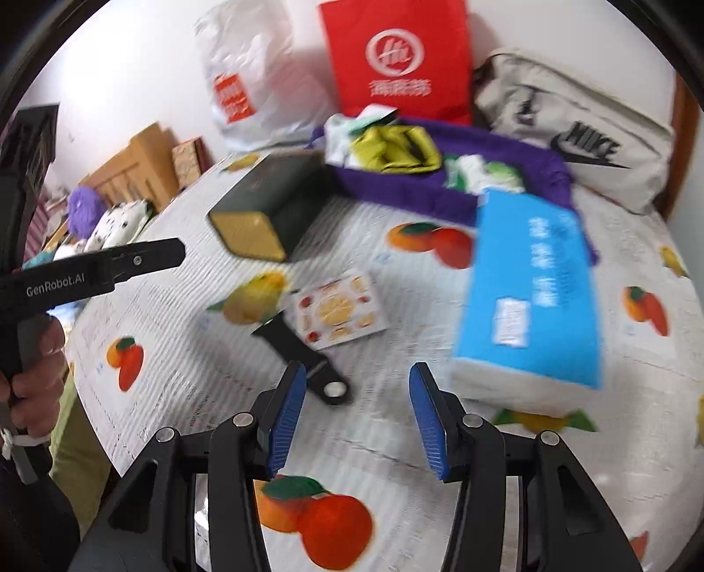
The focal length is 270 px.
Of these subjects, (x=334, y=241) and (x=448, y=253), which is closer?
(x=448, y=253)

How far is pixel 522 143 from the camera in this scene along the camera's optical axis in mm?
295

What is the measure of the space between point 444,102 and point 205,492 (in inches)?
21.54

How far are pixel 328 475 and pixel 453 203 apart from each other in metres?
0.24

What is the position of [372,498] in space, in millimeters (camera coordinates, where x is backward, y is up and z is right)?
(-125, -114, 9)

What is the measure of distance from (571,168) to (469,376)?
374mm

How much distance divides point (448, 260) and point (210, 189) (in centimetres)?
40.6

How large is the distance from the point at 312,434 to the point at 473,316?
0.12 meters

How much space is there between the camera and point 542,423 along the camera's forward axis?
0.429 ft

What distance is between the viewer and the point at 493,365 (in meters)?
0.11

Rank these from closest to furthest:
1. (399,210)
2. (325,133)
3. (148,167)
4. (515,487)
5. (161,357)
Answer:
(515,487) < (161,357) < (399,210) < (325,133) < (148,167)

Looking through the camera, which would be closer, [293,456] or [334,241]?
[293,456]

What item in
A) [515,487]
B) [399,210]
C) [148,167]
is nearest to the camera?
[515,487]

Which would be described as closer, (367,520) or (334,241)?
(367,520)

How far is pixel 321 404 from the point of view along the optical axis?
164 millimetres

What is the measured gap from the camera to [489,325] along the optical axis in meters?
0.12

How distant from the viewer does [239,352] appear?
0.20m

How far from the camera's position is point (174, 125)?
0.63m

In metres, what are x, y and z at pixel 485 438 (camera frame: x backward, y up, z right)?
(-0.067, -0.041, 0.038)

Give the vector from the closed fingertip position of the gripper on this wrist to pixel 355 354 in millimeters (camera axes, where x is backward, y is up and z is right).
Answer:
(-55, -1, -3)

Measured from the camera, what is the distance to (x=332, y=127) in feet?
1.00

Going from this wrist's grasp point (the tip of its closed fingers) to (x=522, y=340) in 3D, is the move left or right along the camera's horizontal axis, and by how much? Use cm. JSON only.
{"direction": "right", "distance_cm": 7.8}

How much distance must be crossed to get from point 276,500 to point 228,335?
13.5 centimetres

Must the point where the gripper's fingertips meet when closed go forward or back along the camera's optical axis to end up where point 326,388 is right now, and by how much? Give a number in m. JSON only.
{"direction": "forward", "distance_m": 0.037}

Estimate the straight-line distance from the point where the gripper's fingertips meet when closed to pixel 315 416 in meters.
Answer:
0.06

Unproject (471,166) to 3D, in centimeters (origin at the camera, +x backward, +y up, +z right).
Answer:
(-26.6, 15.3, 13.1)

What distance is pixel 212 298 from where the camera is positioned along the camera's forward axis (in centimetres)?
23.5
